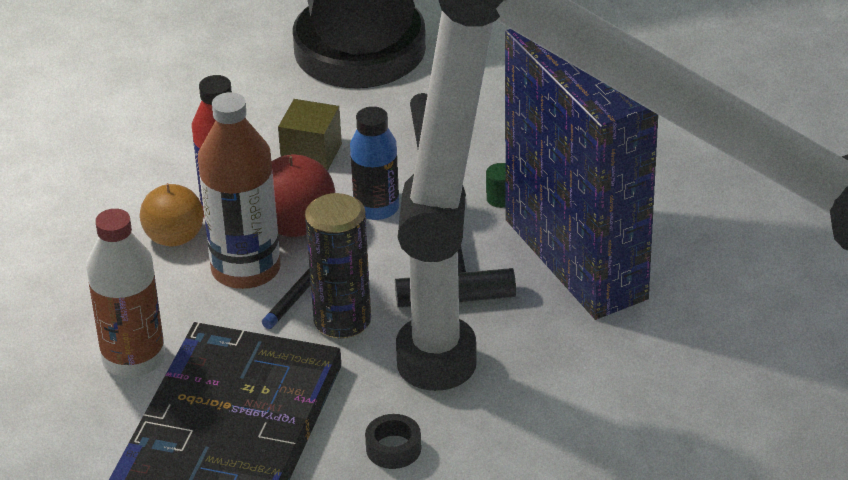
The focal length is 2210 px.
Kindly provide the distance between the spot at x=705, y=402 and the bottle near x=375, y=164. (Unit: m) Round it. ~0.4 m
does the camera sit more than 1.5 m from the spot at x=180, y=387 Yes
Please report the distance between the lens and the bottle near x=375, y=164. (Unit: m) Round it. ~2.1 m
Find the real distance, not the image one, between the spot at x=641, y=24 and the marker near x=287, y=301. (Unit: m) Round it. ~0.6 m
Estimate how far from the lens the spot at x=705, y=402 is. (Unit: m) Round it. ~1.9 m
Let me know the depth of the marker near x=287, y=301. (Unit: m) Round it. ~2.0 m
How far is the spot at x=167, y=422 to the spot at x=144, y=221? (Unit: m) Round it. ~0.3 m
